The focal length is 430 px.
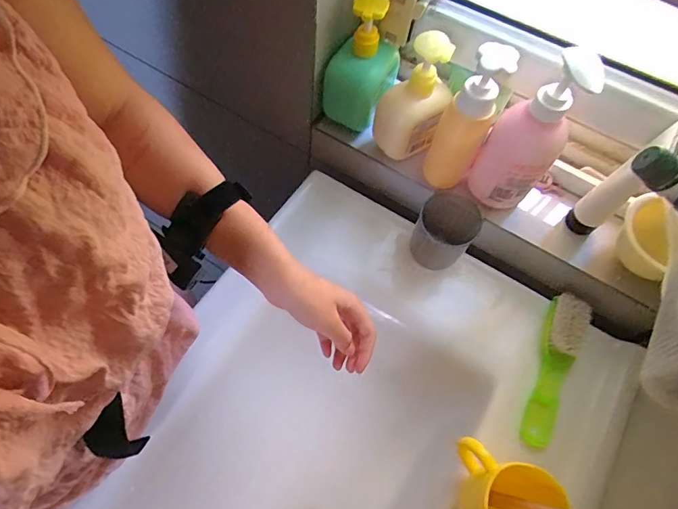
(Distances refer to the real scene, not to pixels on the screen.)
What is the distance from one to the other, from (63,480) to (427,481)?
1.335 feet

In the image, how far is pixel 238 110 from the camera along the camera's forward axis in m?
0.70

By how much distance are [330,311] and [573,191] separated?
407mm

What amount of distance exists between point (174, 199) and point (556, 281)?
48.3cm

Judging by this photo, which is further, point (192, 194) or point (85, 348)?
point (192, 194)

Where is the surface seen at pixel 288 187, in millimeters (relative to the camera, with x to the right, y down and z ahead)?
(-89, -114, 732)

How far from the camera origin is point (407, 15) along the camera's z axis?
20.74 inches

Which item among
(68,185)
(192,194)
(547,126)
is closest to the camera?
(68,185)

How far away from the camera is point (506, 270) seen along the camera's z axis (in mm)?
617

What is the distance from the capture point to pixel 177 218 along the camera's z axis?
382 mm

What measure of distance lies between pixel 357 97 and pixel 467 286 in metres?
0.29

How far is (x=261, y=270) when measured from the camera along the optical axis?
0.39m

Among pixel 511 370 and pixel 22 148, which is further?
pixel 511 370

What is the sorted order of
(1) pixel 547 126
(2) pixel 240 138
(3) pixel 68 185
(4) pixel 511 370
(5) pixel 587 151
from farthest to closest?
(2) pixel 240 138, (5) pixel 587 151, (4) pixel 511 370, (1) pixel 547 126, (3) pixel 68 185

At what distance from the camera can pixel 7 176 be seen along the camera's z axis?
17.0cm

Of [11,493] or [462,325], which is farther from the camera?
[462,325]

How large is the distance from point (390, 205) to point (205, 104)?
1.172ft

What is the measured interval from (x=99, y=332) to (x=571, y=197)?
586 millimetres

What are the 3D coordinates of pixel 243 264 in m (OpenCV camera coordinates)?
(-0.089, 0.009, 0.393)

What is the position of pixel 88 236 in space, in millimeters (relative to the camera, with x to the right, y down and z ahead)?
(-124, -9, 207)

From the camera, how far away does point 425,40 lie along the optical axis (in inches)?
18.71

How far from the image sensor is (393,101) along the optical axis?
566 millimetres

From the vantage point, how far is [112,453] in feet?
1.13
